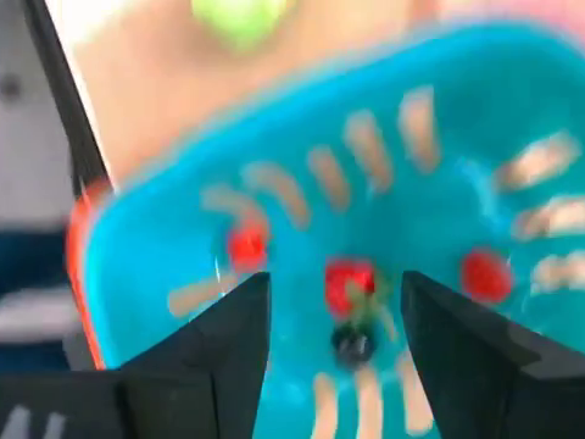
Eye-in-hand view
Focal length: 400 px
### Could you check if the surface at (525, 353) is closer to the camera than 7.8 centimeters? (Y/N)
Y

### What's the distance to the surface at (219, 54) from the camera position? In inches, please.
10.0 inches

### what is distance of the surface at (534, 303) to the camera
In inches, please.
7.9 inches

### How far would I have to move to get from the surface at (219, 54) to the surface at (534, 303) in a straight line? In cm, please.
23.3 centimeters

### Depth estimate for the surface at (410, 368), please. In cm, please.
21.9 centimeters

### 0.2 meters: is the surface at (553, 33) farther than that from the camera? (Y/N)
N

